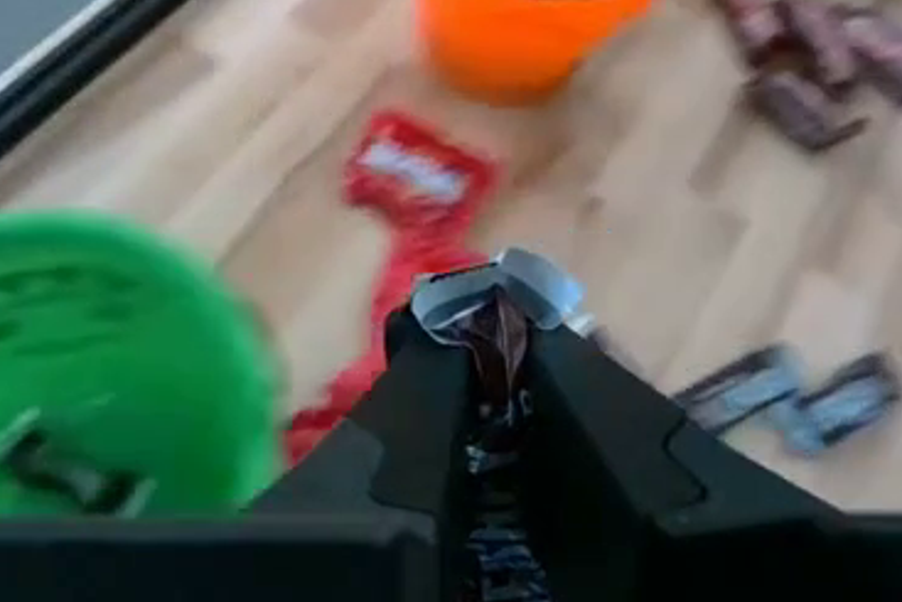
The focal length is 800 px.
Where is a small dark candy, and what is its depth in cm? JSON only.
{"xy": [785, 97], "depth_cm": 50.9}
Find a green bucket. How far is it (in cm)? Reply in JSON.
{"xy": [35, 315], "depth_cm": 32.6}
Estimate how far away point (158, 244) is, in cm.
28.3
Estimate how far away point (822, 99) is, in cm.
51.8
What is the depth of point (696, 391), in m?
0.423
